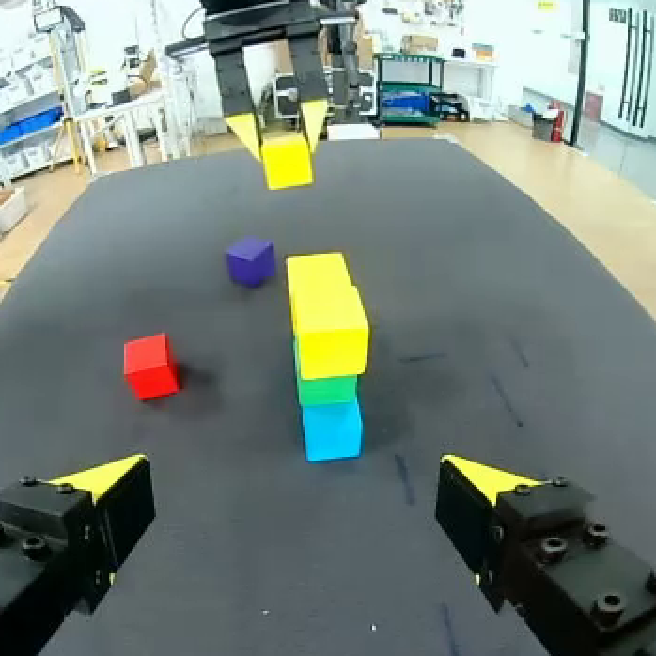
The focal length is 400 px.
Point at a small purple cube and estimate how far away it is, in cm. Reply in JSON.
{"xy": [249, 260], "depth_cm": 32.4}
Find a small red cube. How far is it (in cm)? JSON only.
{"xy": [153, 374], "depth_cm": 24.1}
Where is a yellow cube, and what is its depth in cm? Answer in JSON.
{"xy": [286, 158], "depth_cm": 24.7}
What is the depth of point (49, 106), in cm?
319.6
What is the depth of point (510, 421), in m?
0.224
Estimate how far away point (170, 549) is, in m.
0.175
